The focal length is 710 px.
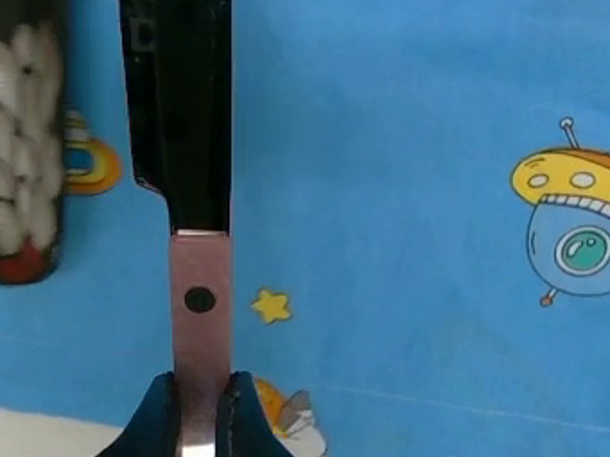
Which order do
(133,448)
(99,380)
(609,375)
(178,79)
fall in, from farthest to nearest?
(99,380)
(609,375)
(178,79)
(133,448)

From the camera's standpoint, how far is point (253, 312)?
0.22 metres

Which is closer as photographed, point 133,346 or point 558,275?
point 558,275

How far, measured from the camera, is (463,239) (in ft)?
0.66

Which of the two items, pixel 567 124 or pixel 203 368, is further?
pixel 567 124

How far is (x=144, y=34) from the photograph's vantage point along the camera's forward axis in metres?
0.12

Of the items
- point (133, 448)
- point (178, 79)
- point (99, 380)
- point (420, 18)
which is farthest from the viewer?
point (99, 380)

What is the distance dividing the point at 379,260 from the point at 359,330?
24 millimetres

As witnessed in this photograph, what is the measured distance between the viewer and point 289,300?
21.5cm

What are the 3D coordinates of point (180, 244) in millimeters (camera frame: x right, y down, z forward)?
(-23, 3, 129)

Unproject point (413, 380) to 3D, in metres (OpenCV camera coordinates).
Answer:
(0.033, 0.047, 0.219)

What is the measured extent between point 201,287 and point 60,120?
2.95 inches

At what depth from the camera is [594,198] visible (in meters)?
0.19

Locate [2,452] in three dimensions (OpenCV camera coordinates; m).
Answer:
(-0.116, 0.086, 0.256)

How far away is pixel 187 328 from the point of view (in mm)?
134

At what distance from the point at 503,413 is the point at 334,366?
0.174 ft

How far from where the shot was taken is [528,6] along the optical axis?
179 millimetres

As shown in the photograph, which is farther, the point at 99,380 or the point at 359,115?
the point at 99,380

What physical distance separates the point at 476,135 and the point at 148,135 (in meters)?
0.10

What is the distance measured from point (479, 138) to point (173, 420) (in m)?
0.12

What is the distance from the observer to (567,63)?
182mm

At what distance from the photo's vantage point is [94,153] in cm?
20.7
